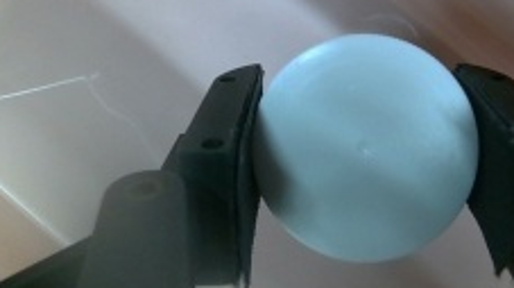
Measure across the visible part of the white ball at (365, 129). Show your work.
Physical size ≈ 4.0 cm
Endpoints: (365, 35), (365, 261)
Apparent size = 261 - 35 = 226 px
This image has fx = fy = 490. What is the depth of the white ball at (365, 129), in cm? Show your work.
Distance from the camera = focal length × physical size / apparent size = 490 × 4.0 / 226 = 8.7 cm
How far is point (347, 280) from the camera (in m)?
0.171
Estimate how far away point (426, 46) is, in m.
0.161
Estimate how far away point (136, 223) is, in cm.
6.2
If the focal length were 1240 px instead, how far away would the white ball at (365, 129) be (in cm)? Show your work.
Distance from the camera = focal length × physical size / apparent size = 1240 × 4.0 / 226 = 21.9 cm
